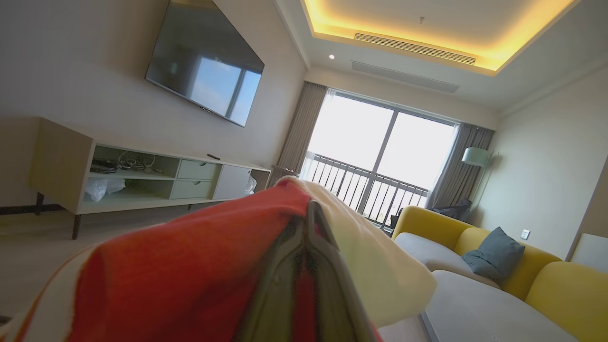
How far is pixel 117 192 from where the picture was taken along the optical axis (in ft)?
4.353

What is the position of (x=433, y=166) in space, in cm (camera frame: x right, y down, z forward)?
(185.7, -4.5, 331.5)

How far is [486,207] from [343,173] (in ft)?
5.936

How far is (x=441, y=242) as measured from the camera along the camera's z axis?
2.368 m

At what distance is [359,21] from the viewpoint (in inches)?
110.16

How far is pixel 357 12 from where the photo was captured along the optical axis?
104.62 inches

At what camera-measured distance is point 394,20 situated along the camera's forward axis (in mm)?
2580

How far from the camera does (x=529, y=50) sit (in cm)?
197.7

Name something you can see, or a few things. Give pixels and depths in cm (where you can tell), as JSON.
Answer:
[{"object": "red garment", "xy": [190, 266]}, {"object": "yellow sofa", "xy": [475, 237], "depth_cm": 209.7}, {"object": "TV cabinet", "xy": [133, 175], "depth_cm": 123.3}]

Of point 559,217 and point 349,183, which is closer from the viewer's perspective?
point 559,217

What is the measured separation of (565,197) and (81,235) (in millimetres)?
3090

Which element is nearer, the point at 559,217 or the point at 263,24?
the point at 559,217

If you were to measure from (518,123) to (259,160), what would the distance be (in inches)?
122.58

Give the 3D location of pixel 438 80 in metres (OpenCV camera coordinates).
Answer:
(1.726, -1.152, 2.964)

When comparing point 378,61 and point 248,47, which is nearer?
point 248,47

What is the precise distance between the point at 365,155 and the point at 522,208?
6.313 feet

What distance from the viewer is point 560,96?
2.055 m

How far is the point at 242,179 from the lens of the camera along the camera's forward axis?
219.8 cm
